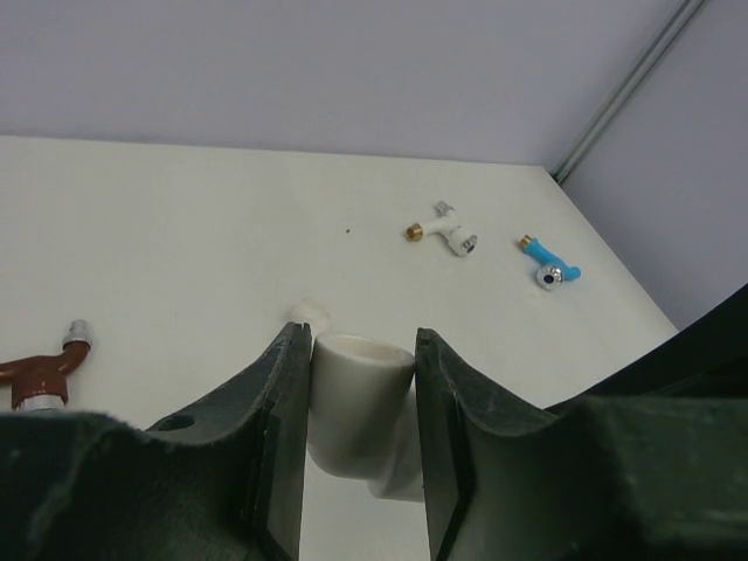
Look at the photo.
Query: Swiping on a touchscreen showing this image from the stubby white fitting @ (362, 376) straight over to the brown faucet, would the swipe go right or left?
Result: Left.
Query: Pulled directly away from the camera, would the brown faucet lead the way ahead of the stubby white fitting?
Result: Yes.
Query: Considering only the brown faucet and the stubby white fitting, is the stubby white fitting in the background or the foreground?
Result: The foreground.
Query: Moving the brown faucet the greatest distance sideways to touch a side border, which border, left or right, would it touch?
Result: Right.
